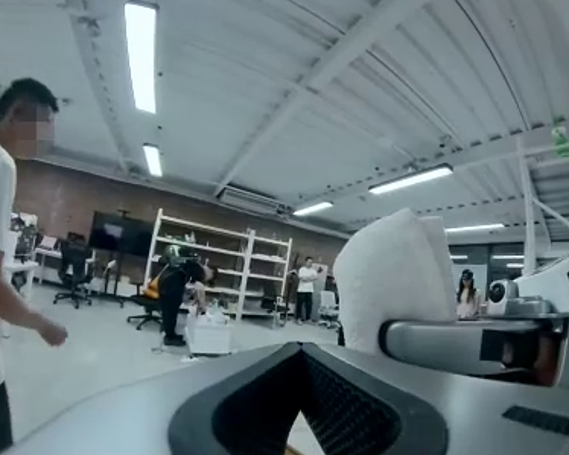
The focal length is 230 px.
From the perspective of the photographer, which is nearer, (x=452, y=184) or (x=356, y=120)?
(x=356, y=120)

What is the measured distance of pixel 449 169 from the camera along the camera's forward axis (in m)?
2.155

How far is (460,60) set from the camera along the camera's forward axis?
4.190 feet

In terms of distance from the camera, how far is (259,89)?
6.832 feet

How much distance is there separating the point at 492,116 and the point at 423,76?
908 millimetres

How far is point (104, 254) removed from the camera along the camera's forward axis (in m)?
3.953

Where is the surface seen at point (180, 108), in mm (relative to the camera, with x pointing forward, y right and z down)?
(2490, -1264, -1434)

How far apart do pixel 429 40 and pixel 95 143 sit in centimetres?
501.6

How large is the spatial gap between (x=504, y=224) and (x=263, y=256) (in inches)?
204.89

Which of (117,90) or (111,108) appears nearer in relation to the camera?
(117,90)

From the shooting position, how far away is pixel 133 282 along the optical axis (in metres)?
4.155

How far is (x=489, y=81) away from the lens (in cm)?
133.4

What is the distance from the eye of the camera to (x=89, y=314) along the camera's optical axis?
2814 mm

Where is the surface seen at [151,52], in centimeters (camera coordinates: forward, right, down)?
(122.3, -90.6, -118.1)

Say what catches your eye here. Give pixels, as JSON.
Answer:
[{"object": "cloth", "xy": [396, 273]}]

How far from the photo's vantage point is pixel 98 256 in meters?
3.898

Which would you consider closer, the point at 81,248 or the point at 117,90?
the point at 117,90

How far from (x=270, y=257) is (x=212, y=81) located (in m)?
3.800
